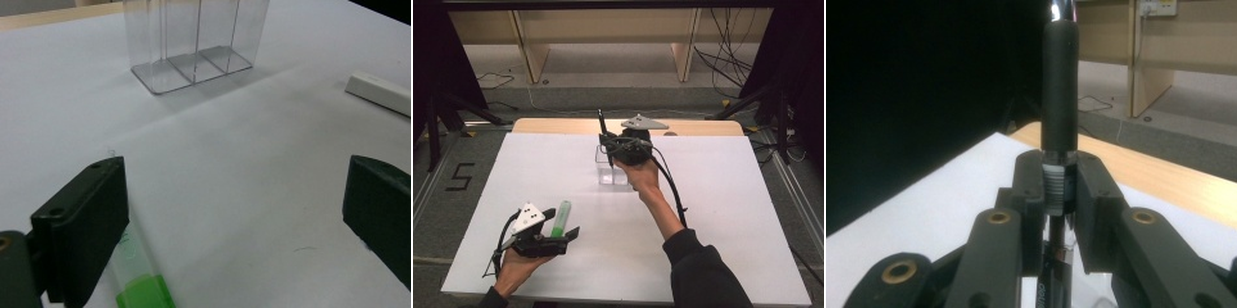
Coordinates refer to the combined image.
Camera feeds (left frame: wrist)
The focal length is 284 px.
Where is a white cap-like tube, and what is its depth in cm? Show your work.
Location: (395, 98)
Opposite edges: (391, 109), (399, 86)
Size in the image = √((399 - 391)² + (109 - 86)²) = 24 px
Physical size ≈ 2.4 cm
Depth = focal length × physical size / size in the image = 284 × 2.4 / 24 = 28.4 cm
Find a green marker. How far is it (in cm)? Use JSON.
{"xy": [138, 286], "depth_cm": 13.6}
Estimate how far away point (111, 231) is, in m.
0.080
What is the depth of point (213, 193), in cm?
19.4
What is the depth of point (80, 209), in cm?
6.5
